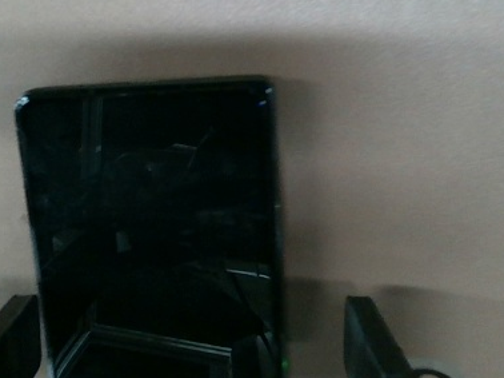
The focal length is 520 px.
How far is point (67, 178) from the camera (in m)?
0.133
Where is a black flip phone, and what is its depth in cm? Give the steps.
Location: (155, 210)
Endpoints: (38, 263), (282, 251)
Apparent span = √((282 - 38)² + (263 - 251)²) = 244 px
True span ≈ 6.5 cm
Distance from the camera = focal length × true span / apparent span = 520 × 6.5 / 244 = 13.9 cm
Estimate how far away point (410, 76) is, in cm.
13.9
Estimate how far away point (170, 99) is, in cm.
12.5
